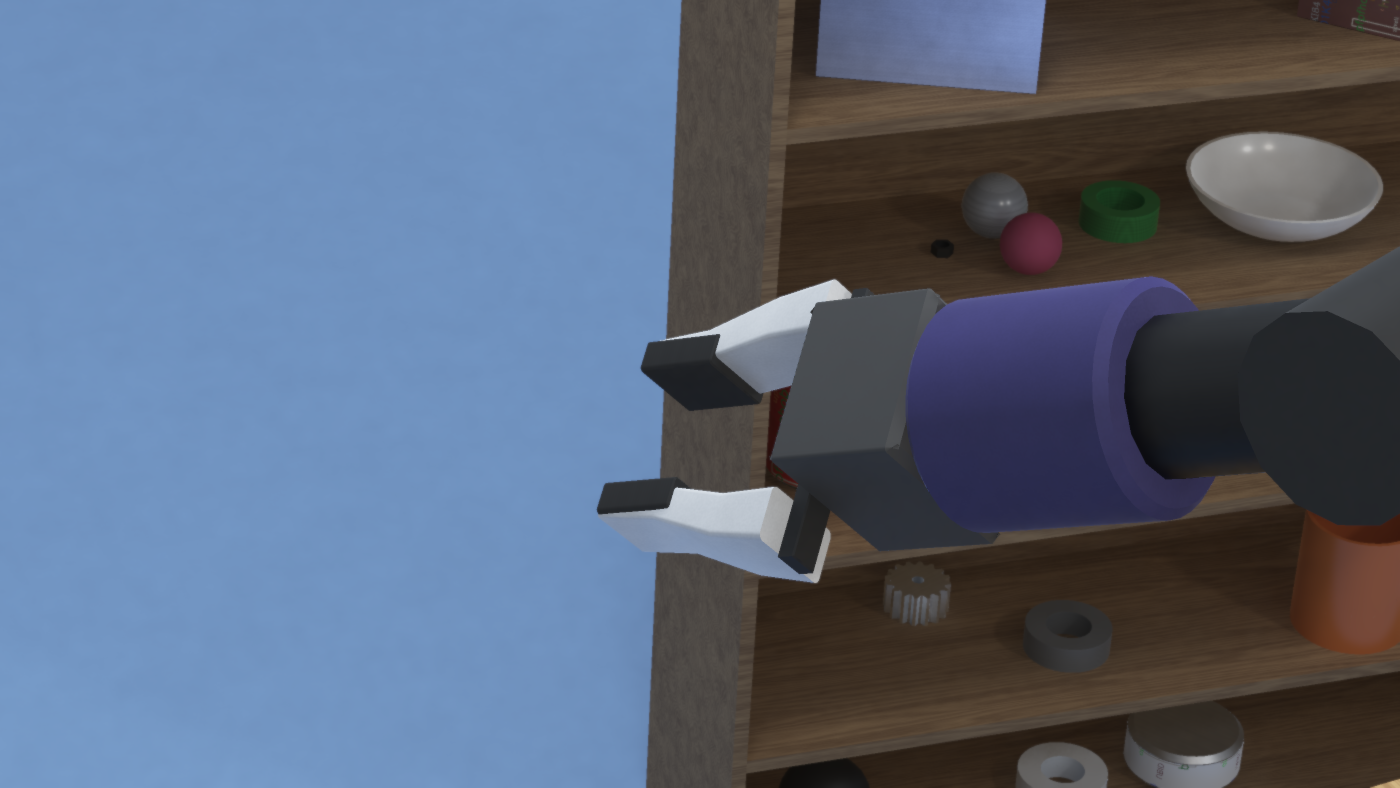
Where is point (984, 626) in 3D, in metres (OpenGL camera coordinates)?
(0.199, -0.162, -2.451)

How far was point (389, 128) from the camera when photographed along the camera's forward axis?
3419mm

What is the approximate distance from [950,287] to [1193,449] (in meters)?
1.31

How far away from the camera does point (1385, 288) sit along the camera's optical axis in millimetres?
877

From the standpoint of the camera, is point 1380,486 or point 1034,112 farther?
point 1034,112

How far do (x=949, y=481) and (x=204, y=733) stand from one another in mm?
1694

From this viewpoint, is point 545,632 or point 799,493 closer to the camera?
point 799,493

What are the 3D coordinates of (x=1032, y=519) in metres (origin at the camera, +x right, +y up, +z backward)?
(0.090, -0.034, -0.955)

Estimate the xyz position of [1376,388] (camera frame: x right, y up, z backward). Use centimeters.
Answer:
(16.7, 0.1, -86.4)

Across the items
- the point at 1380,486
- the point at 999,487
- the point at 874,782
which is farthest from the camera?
the point at 874,782

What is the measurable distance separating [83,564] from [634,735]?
47.9 centimetres

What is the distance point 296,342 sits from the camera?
3063 mm

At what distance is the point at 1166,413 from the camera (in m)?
0.92

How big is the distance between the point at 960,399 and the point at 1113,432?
4.7 centimetres

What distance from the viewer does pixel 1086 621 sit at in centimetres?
243.3

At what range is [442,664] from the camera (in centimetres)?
266.4

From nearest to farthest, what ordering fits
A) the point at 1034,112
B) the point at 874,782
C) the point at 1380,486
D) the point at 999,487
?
the point at 1380,486
the point at 999,487
the point at 1034,112
the point at 874,782

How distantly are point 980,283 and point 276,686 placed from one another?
69.8 cm

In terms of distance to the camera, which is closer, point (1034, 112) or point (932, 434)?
point (932, 434)

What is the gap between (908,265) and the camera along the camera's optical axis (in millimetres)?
2251

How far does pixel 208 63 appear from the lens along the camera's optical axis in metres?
3.52

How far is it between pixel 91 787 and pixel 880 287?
2.346 feet

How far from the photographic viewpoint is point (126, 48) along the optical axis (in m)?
3.54
